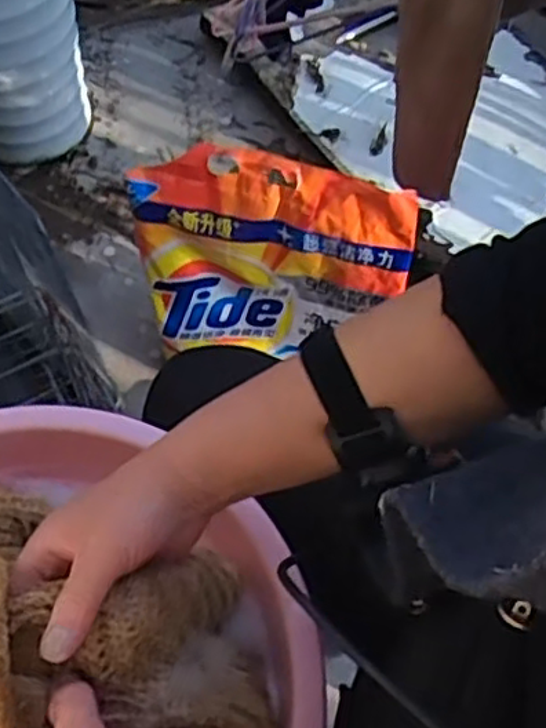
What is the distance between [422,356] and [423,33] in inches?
23.77

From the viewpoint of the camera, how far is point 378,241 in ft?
2.854

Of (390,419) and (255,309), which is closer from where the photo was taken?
(390,419)

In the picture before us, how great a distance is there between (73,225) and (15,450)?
2.720 ft

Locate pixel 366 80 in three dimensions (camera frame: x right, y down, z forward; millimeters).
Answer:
(160, -489, 1386)

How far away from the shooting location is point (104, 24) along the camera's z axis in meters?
1.509

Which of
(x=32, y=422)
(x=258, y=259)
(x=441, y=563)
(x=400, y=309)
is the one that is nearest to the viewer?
(x=441, y=563)

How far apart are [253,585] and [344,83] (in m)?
1.073

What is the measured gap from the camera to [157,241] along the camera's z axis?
967mm

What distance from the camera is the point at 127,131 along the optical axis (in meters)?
1.415

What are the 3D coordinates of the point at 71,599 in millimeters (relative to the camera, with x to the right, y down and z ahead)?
(-99, 115, 401)

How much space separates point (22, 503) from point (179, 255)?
0.513 m

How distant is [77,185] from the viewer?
135.0 cm

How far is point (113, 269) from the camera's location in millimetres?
1265

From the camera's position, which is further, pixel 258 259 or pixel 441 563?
pixel 258 259

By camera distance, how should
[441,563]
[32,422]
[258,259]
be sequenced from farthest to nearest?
[258,259]
[32,422]
[441,563]

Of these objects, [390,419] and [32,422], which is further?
[32,422]

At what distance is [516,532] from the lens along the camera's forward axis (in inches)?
13.29

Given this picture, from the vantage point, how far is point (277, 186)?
34.36 inches

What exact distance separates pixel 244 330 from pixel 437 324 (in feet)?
2.263

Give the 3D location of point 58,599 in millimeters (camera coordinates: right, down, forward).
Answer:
(-105, 115, 401)

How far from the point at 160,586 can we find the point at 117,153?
107.0cm

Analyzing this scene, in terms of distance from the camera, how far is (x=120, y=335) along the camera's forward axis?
1229 mm
